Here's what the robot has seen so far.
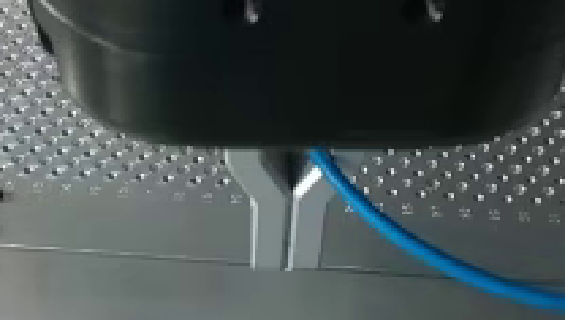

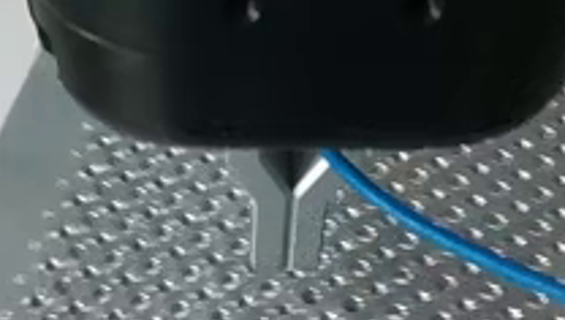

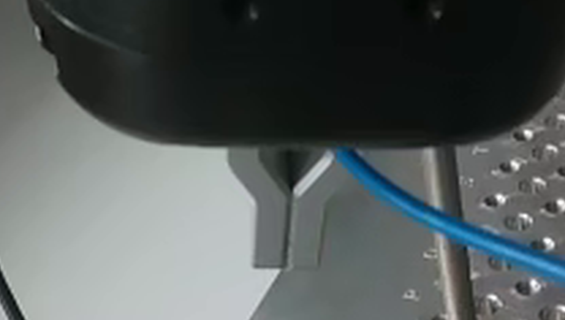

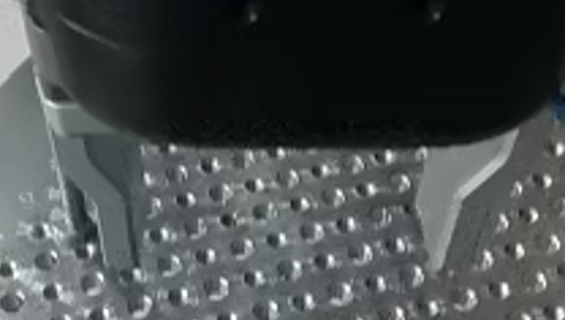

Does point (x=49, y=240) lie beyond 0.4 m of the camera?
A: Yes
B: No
B
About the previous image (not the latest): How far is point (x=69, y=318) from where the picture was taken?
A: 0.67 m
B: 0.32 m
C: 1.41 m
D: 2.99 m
C
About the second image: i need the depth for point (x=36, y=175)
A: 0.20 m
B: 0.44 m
B
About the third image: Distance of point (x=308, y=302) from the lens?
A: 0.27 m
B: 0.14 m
A
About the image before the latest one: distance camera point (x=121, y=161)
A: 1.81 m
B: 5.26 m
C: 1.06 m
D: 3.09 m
A
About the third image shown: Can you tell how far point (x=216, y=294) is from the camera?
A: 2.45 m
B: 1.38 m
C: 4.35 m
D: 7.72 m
B
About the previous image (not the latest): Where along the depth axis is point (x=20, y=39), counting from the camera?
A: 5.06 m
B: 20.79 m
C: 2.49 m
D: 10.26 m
C
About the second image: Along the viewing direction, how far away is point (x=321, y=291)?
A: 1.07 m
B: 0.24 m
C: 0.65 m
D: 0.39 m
D
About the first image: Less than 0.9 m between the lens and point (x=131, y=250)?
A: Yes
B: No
A
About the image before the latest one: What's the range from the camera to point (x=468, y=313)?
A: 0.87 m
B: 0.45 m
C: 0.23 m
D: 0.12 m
C
